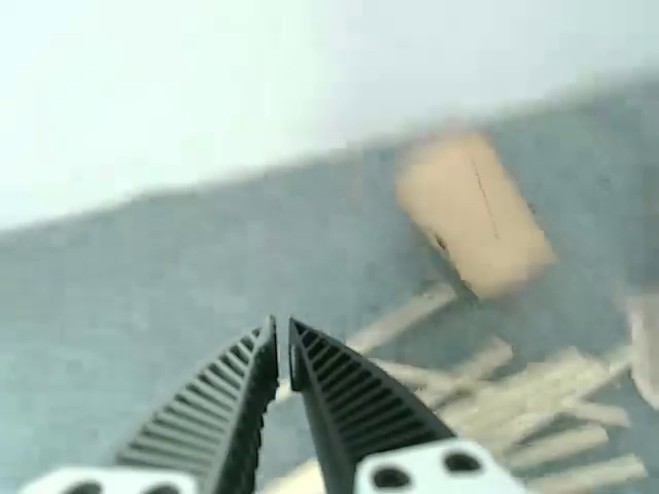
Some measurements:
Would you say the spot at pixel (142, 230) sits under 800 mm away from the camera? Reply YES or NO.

YES.

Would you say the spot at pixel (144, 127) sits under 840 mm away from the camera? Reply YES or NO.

YES.

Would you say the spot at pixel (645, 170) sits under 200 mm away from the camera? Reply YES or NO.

NO.

